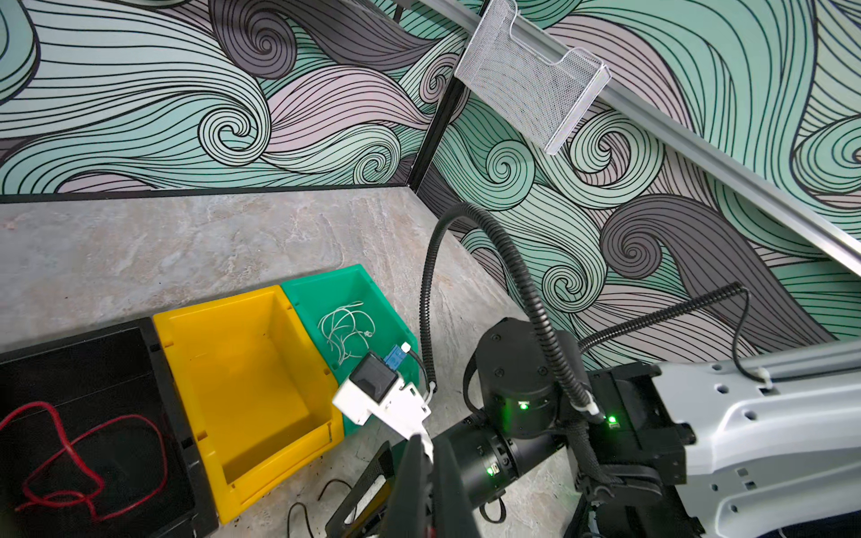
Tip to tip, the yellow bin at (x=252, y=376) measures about 7 in.
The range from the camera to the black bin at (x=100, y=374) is 11 in.
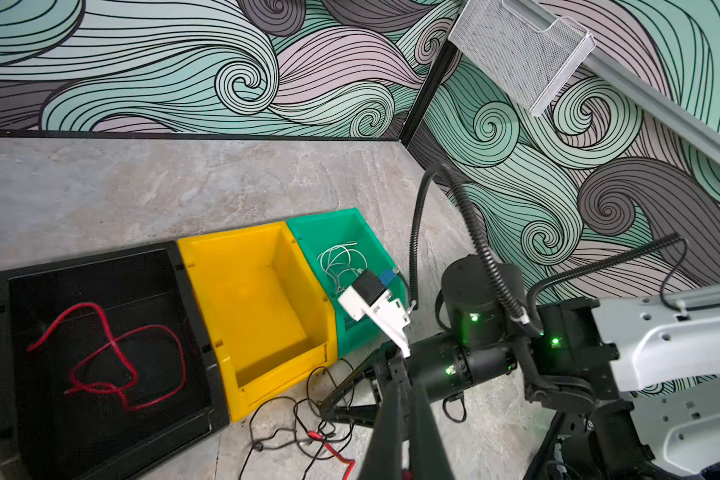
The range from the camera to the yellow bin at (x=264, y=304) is 15 in.
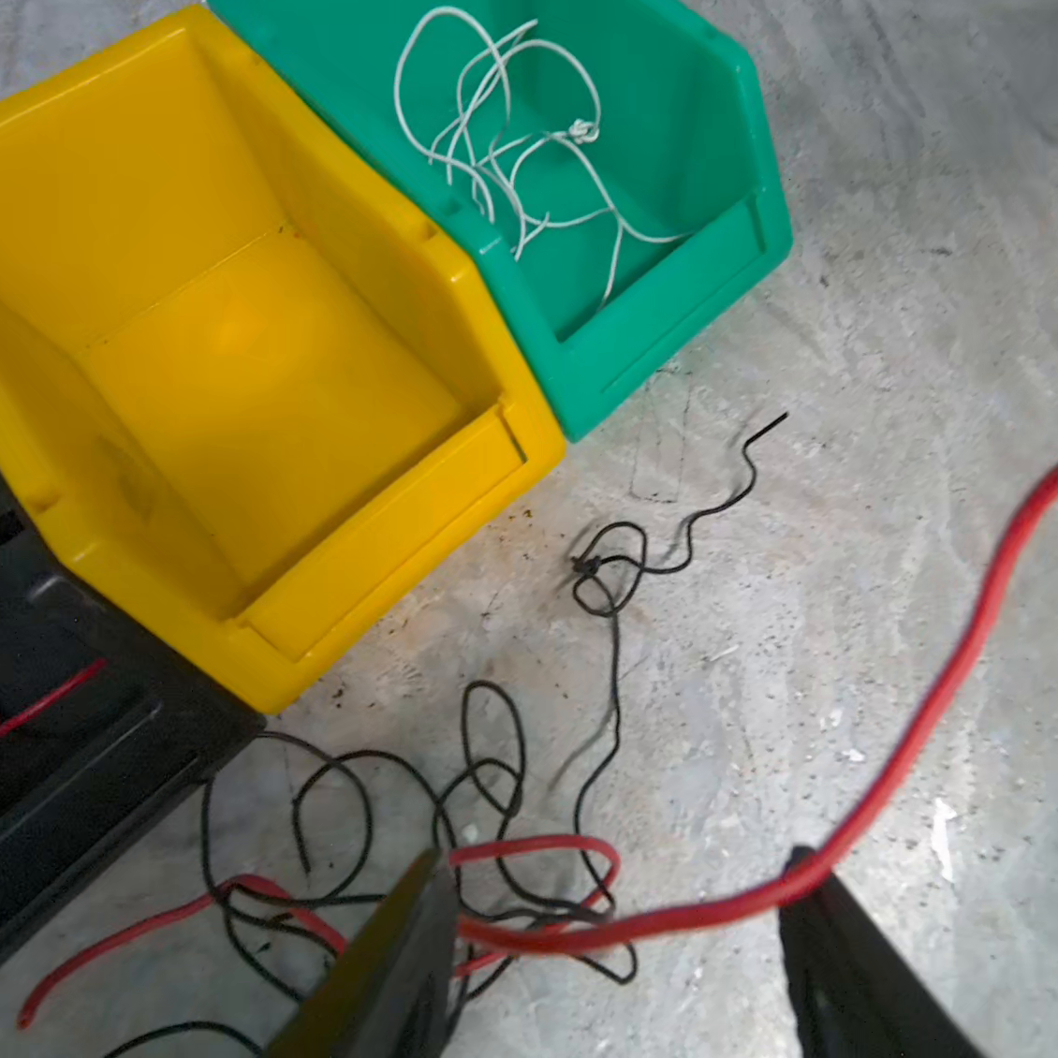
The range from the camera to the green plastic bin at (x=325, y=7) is 9 in.
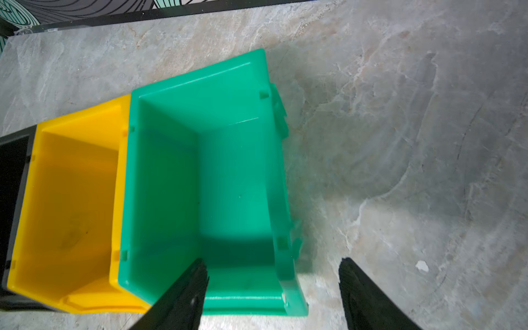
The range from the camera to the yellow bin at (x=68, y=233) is 7 in.
